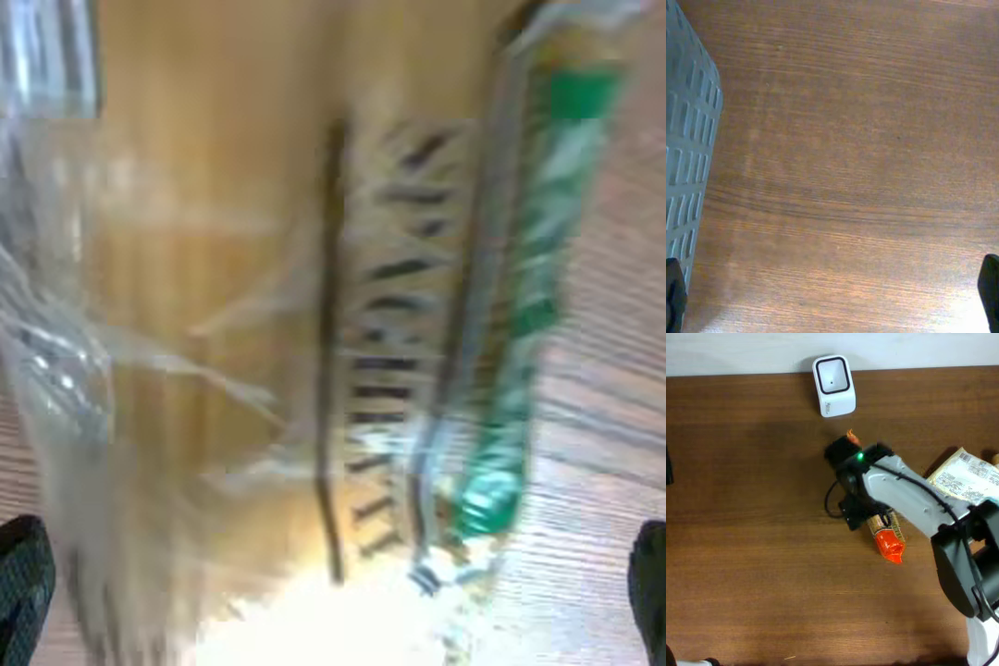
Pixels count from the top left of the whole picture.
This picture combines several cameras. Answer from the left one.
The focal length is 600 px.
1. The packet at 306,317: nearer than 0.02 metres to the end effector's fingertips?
No.
